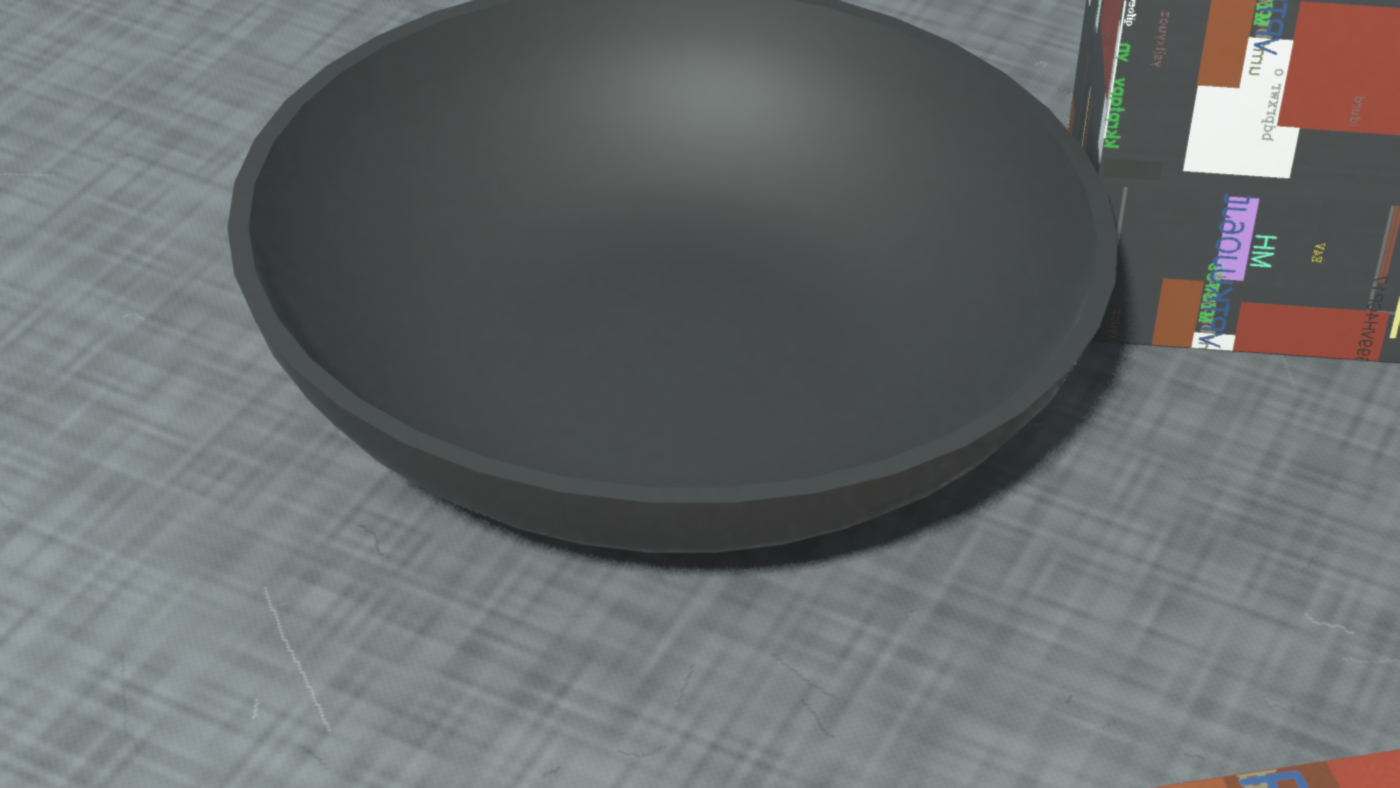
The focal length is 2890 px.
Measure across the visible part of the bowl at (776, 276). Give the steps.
True span ~ 12.4 cm
Opposite edges: (235, 276), (1115, 276)
Span in the image = 1115 - 235 = 880 px
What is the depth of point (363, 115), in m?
0.449
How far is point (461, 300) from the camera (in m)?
0.448
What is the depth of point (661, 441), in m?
0.424
